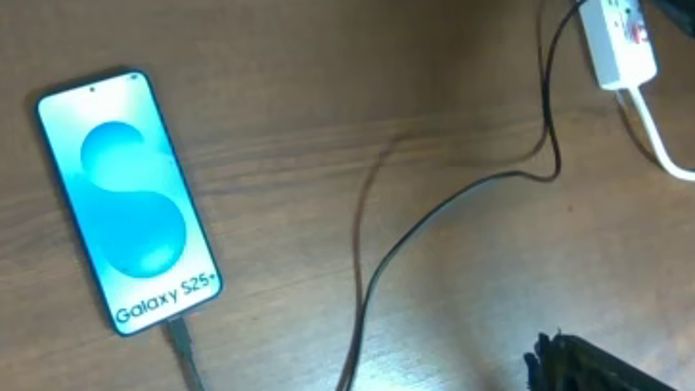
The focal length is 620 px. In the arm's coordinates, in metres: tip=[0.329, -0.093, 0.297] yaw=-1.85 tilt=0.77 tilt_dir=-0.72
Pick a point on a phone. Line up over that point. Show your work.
Phone: pixel (100, 117)
Spot straight below the gripper: (58, 303)
Gap right in the image ≈ 0.016 m
Gap up in the image ≈ 0.116 m
Image right, in the arm's axes = (cos(yaw), sin(yaw)) = (cos(-1.85), sin(-1.85)) = (-0.276, -0.961)
Image up, in the arm's axes = (-sin(yaw), cos(yaw)) = (0.961, -0.276)
Move = gap right × image right + gap up × image up = 0.016 × (-0.276, -0.961) + 0.116 × (0.961, -0.276) = (0.107, -0.047) m
Target = tip + move = (0.329, -0.093) + (0.107, -0.047) = (0.436, -0.140) m
Distance to move = √(0.107² + (-0.047)²) = 0.117 m
Already lined up (within 0.02 m)? 0.117 ≥ 0.02, so no
